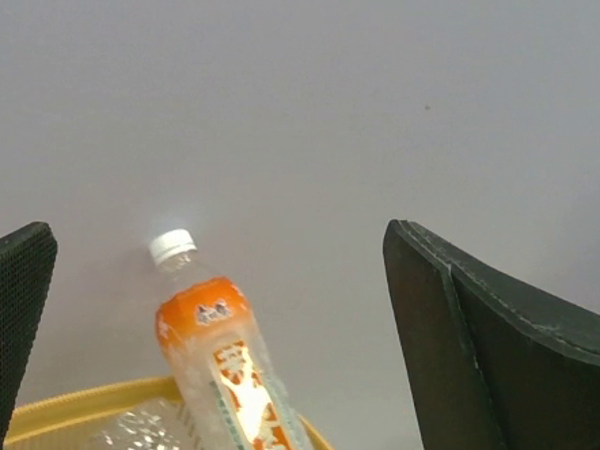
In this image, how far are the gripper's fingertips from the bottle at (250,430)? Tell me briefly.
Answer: approx 23.3 cm
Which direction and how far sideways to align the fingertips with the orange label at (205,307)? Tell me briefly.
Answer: Roughly 1.7 cm to the left for the orange label at (205,307).
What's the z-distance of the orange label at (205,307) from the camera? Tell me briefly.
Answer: 36.2 cm or so.
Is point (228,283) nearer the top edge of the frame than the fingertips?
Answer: No.
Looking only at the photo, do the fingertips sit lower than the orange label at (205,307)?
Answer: No.
